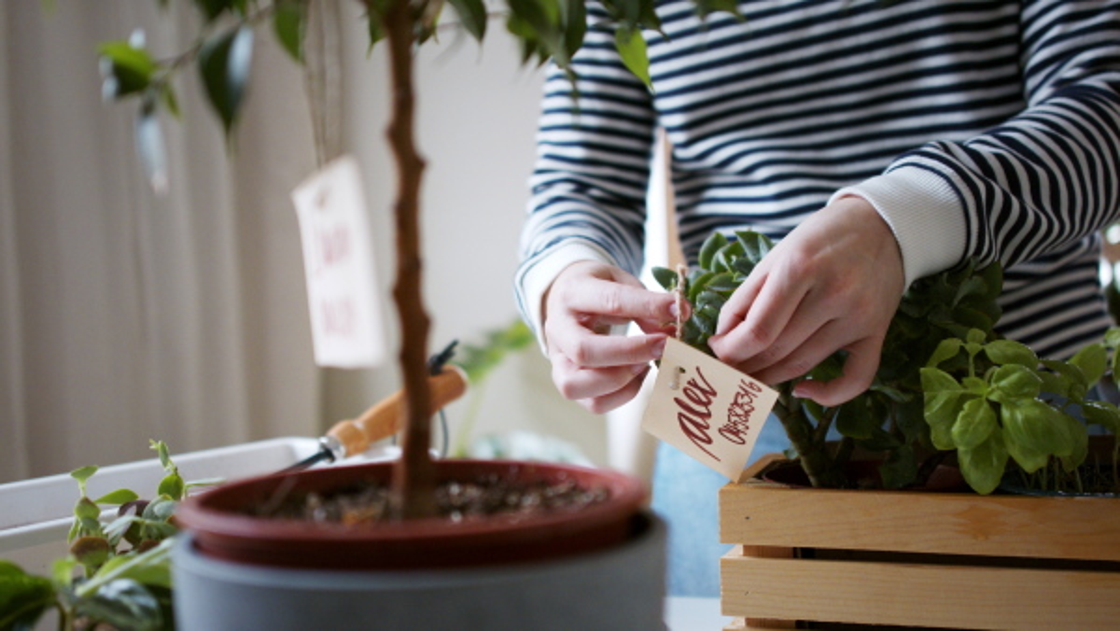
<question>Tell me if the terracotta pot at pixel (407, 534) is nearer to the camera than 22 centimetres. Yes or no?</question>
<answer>No.</answer>
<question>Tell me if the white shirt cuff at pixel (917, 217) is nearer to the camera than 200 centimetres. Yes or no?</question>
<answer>Yes.</answer>
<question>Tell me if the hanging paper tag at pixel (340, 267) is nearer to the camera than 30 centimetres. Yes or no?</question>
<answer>No.</answer>
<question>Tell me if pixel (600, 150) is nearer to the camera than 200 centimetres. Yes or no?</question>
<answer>Yes.</answer>
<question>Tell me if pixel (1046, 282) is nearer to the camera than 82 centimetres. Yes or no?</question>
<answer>No.</answer>
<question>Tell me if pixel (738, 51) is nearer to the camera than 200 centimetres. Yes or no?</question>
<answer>Yes.</answer>
